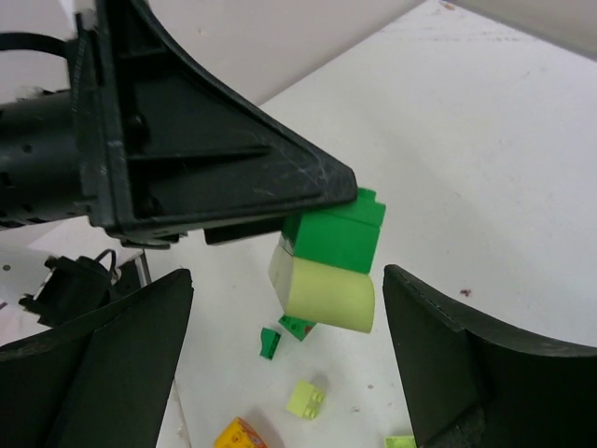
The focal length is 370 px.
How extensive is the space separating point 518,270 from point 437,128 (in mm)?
237

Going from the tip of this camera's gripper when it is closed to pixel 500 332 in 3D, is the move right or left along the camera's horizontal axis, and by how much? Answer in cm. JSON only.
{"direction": "right", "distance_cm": 4.9}

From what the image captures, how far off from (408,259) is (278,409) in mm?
223

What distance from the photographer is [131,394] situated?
95mm

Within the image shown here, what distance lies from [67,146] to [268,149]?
0.277 feet

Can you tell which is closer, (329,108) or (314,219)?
(314,219)

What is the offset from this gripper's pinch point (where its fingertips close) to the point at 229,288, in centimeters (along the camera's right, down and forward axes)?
(-9.2, 6.5, 35.3)

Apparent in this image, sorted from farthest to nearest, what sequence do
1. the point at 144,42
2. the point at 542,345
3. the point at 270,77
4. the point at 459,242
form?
the point at 270,77
the point at 459,242
the point at 144,42
the point at 542,345

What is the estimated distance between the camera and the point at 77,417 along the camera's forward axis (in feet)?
0.24

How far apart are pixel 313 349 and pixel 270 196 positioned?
0.32 metres

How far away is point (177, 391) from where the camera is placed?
0.45 m

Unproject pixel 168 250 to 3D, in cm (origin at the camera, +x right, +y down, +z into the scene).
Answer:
(-20.9, 3.8, 58.2)

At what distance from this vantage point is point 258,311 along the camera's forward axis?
1.538 feet

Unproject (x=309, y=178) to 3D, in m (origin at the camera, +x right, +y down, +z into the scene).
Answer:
(0.003, -0.018, 0.137)

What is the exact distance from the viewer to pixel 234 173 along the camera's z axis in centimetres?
13.5

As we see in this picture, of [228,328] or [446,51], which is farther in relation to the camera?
[446,51]

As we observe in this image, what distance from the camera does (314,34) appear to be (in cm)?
67.3

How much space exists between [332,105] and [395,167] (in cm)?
18.8

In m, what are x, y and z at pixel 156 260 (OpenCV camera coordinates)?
(-0.227, 0.054, 0.580)

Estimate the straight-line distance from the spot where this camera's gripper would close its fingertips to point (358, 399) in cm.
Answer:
28.1

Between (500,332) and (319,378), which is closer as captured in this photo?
(500,332)

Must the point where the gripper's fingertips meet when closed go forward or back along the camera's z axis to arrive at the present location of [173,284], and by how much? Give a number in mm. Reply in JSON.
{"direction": "back", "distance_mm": 22}

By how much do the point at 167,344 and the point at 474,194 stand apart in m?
0.43

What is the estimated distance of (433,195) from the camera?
47.0 cm

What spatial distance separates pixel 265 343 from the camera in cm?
42.5

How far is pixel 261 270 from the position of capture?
19.72 inches

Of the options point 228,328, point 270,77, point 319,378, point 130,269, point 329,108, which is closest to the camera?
point 319,378
